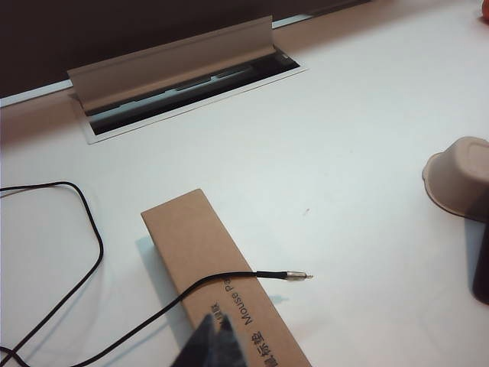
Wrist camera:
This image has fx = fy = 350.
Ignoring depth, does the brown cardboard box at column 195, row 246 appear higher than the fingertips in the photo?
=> yes
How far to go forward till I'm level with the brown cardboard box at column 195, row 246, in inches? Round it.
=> 8 in
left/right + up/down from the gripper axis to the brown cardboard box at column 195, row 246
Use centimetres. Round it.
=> 4 cm left, then 13 cm down
